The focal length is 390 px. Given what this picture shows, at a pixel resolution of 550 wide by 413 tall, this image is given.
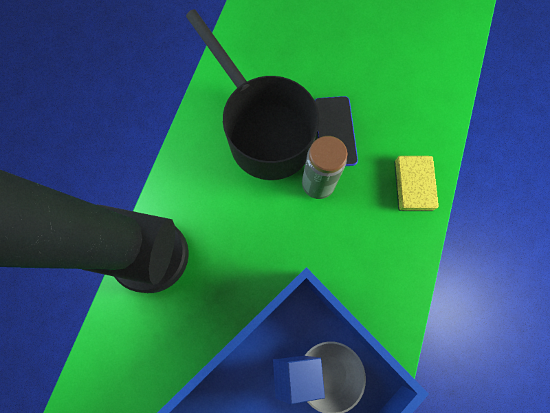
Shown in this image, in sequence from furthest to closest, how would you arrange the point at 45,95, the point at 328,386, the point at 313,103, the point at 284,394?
the point at 45,95 > the point at 313,103 > the point at 328,386 > the point at 284,394

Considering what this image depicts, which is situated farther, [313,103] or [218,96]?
[218,96]

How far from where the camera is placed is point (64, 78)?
180.3 centimetres

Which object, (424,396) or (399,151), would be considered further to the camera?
(399,151)

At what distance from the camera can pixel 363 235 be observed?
0.722 m

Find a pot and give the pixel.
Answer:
(264, 117)

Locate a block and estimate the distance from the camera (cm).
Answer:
(298, 379), 55.7 cm

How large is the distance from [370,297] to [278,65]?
504 mm

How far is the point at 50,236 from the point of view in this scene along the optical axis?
334mm

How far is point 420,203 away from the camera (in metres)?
0.711

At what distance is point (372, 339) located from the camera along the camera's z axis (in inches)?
23.66

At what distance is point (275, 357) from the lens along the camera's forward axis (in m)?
0.661

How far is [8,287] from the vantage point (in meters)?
1.546

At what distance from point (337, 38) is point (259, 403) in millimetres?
733

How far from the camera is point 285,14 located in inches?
33.72

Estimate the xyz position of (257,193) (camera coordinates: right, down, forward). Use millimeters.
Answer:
(-34, -24, 744)

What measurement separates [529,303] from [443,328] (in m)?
0.362

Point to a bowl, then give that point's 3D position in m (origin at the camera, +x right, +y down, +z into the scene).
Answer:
(339, 377), at (0.107, 0.286, 0.649)

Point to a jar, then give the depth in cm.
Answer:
(324, 166), 59.9 cm

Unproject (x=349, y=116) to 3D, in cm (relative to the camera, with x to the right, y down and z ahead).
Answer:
(15.0, -18.0, 77.9)

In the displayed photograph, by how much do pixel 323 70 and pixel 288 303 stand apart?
48.3cm
